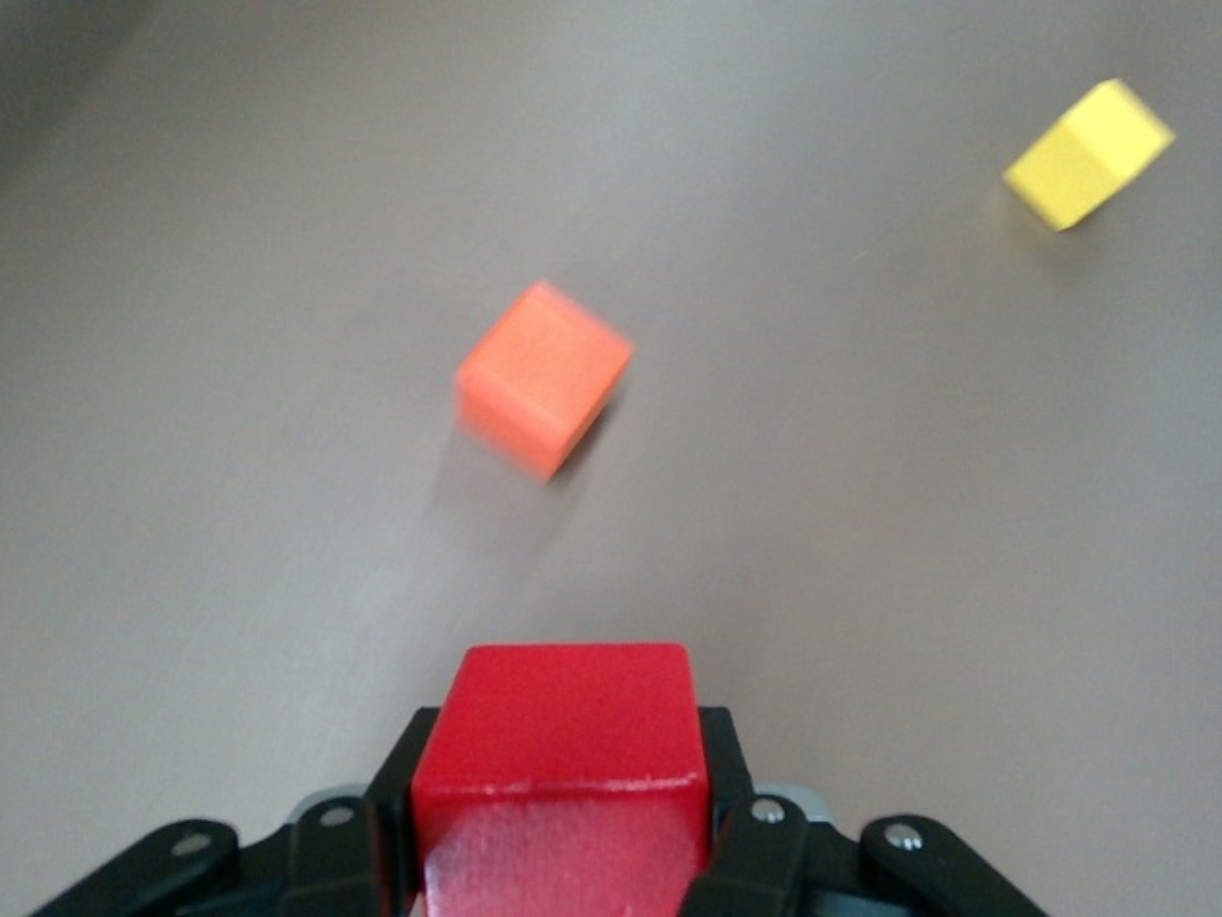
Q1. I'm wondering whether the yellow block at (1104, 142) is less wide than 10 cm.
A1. yes

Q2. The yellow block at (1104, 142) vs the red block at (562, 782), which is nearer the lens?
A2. the red block

